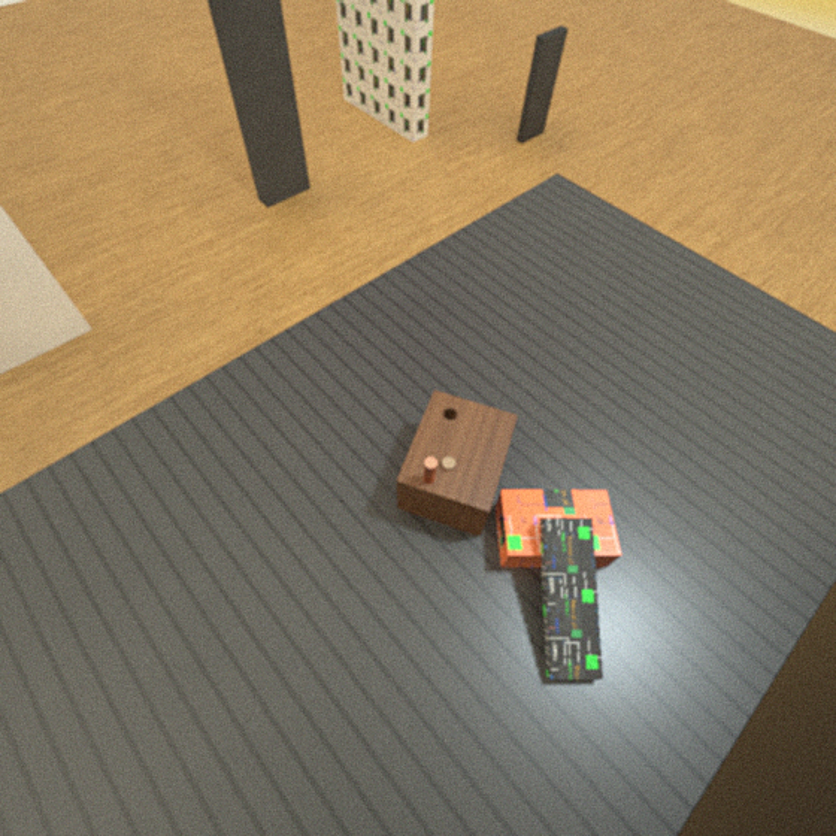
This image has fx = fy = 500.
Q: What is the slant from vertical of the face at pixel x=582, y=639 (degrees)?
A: 69 degrees
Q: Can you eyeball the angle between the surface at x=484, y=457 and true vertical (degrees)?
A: 90 degrees
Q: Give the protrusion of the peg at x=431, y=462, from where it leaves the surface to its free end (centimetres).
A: 3.5 cm
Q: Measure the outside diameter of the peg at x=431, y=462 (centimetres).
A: 1.2 cm
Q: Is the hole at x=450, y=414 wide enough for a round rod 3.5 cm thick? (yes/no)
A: No
